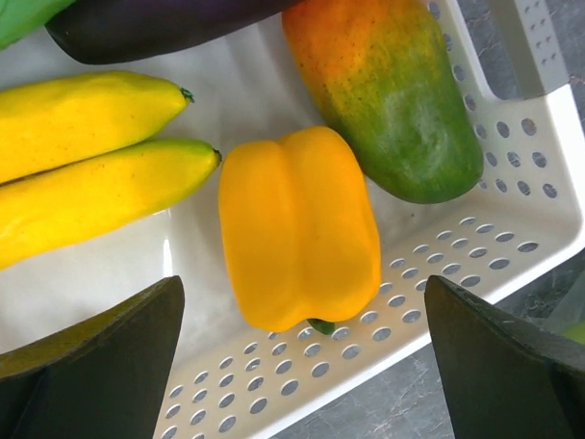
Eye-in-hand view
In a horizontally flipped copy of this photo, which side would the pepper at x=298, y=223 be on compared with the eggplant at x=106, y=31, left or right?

left

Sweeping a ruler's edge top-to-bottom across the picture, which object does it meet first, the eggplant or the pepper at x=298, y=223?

the eggplant

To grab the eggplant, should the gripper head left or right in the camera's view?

left

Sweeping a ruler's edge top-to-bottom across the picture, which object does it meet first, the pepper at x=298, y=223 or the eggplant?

the eggplant

